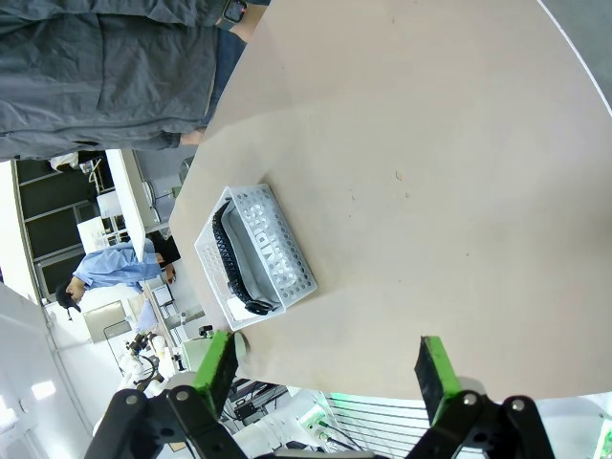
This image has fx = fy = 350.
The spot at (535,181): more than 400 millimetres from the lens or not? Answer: nope
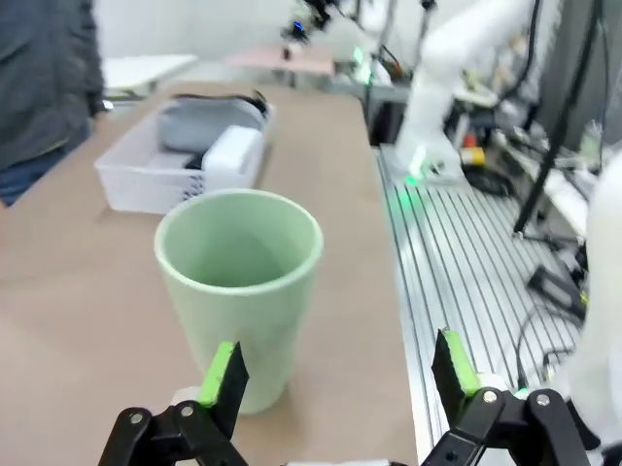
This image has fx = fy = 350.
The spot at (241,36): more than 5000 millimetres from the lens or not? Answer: nope
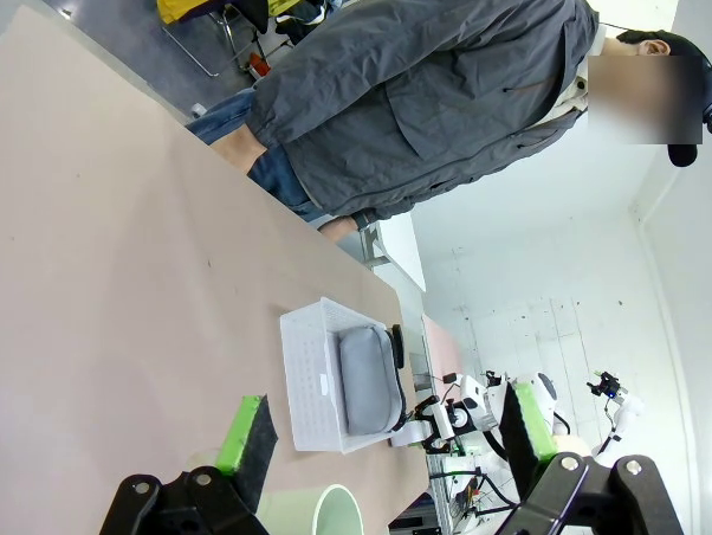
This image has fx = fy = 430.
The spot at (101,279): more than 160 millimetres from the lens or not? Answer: yep
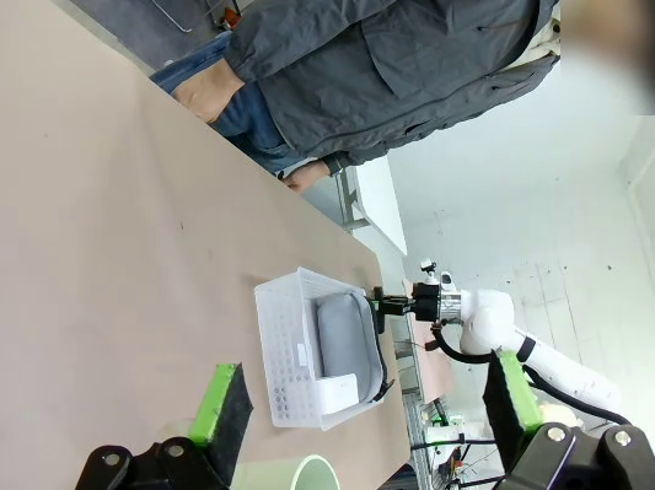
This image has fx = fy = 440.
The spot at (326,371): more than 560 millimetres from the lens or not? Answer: yep
